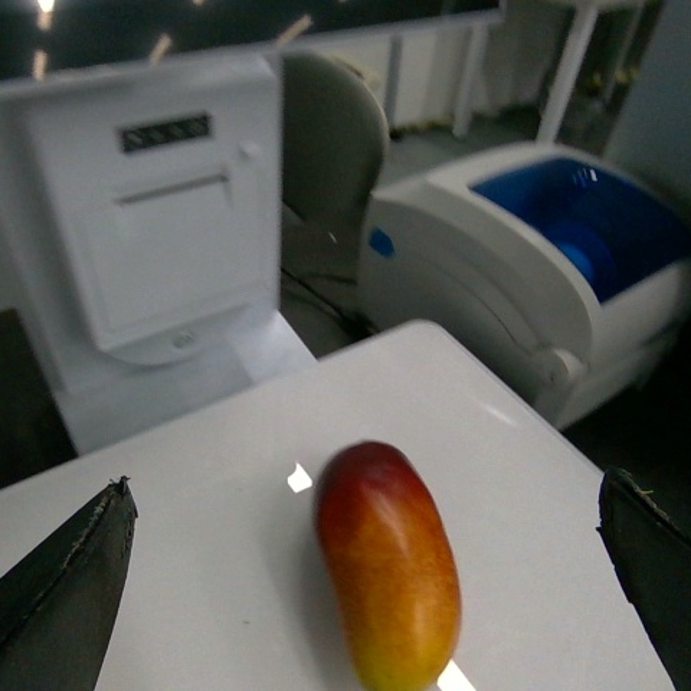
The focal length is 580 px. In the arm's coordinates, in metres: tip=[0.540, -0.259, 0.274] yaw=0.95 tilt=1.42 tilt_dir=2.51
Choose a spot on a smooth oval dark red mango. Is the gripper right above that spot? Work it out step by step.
Smooth oval dark red mango: pixel (382, 539)
Where the gripper would land: below the image
Gap right in the image ≈ 0.028 m
Gap up in the image ≈ 0.081 m
Image right, in the arm's axes = (cos(yaw), sin(yaw)) = (cos(0.95), sin(0.95)) = (0.582, 0.813)
Image up, in the arm's axes = (-sin(yaw), cos(yaw)) = (-0.813, 0.582)
Move = gap right * image right + gap up * image up = 0.028 * (0.582, 0.813) + 0.081 * (-0.813, 0.582) = (-0.050, 0.070) m
New position = tip + move = (0.540, -0.259) + (-0.050, 0.070) = (0.490, -0.189) m
Distance to move = sqrt((-0.050)^2 + 0.070^2) = 0.086 m
Lined up (within 0.02 m)? 0.086 >= 0.02, so no
